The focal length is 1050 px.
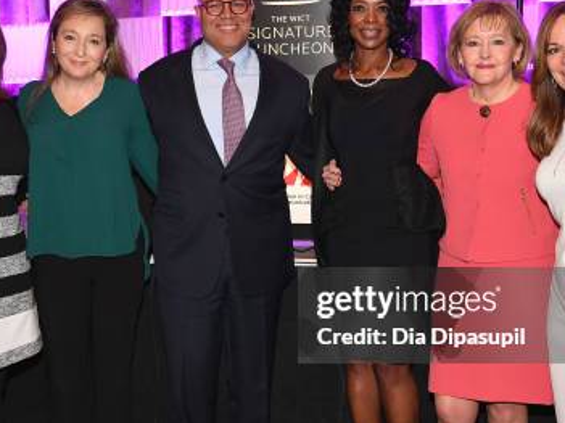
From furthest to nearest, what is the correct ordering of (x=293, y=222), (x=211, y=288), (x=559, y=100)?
1. (x=293, y=222)
2. (x=211, y=288)
3. (x=559, y=100)

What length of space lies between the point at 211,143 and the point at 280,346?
0.68 metres

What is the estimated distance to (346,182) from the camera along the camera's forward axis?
245 centimetres

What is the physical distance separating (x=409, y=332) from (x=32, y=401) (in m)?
1.18

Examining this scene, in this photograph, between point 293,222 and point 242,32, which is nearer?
point 242,32

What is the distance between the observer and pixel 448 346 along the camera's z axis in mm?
2381

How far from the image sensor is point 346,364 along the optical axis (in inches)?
102

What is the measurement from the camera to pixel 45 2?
23.8ft

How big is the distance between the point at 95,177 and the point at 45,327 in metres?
0.38

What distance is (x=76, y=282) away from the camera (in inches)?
95.8

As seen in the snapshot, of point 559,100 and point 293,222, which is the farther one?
point 293,222

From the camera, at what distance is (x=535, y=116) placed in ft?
7.00

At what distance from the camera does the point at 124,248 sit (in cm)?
244

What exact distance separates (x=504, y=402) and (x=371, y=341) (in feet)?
1.22

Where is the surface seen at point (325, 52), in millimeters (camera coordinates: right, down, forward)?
(141, -519, 3426)

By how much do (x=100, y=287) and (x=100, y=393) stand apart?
0.27 metres

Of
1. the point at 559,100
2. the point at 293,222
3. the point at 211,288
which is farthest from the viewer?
the point at 293,222

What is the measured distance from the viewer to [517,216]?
2.24 metres

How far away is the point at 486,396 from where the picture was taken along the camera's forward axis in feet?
7.62

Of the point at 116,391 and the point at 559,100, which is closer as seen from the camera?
the point at 559,100

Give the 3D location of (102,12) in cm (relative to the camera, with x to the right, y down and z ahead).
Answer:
(-41, -46, 239)

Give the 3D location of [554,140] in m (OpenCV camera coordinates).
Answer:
(0.53, -0.14, 2.09)

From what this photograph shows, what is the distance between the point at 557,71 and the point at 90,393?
1.32m
